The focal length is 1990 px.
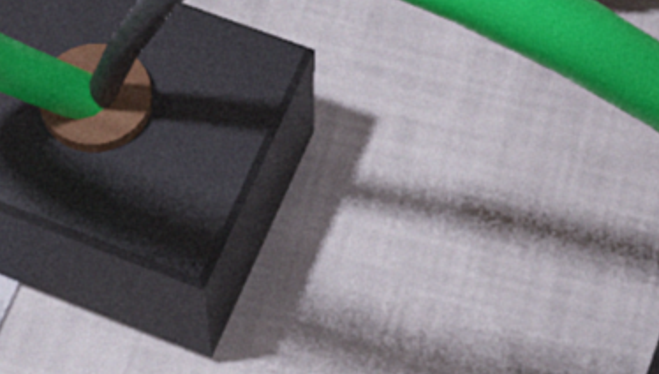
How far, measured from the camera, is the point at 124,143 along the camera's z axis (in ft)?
1.668

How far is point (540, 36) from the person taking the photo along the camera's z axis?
310 millimetres

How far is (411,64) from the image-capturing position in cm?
58.2

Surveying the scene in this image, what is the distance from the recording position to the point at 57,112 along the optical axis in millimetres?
500
